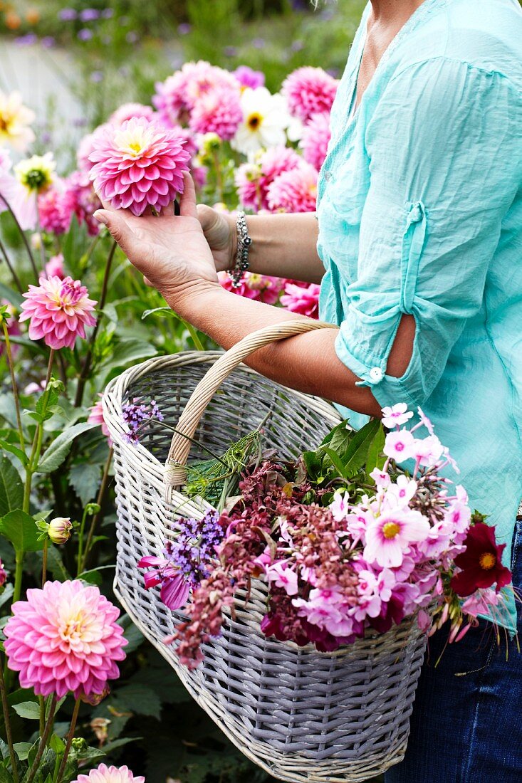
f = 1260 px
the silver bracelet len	7 centimetres
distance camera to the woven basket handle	94 centimetres
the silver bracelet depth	125 centimetres
